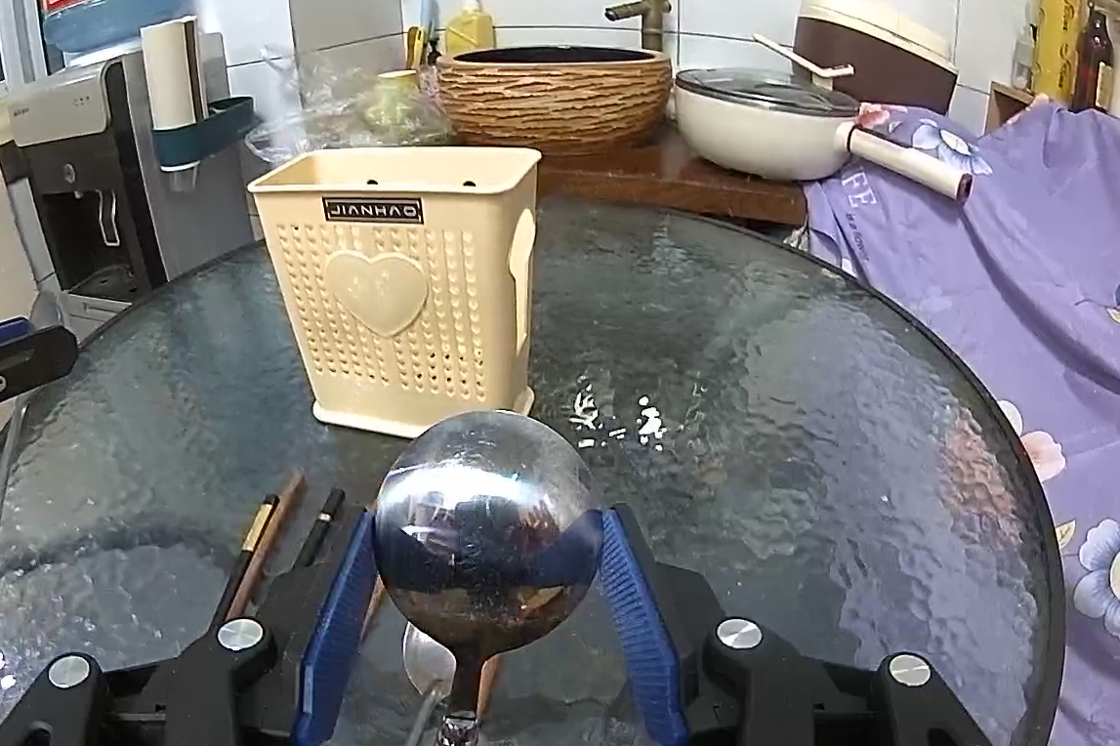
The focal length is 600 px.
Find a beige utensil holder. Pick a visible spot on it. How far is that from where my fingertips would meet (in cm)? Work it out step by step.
Where the fingertips would meet: at (490, 528), depth ≈ 12.9 cm
Beige utensil holder: at (401, 251), depth ≈ 28.3 cm
Forward = object depth − fingertip depth = 28.3 − 12.9 = 15.4 cm
Right of the fingertips ≈ -4.1 cm
Down from the fingertips ≈ -9.0 cm
Total distance = √(forward² + right² + down²) = √(15.4² + (-4.1)² + (-9.0)²) = 18.3 cm
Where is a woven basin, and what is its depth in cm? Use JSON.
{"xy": [564, 101], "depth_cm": 77.5}
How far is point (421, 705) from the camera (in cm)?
21.6
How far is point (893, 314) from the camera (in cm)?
44.6
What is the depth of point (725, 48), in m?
0.999
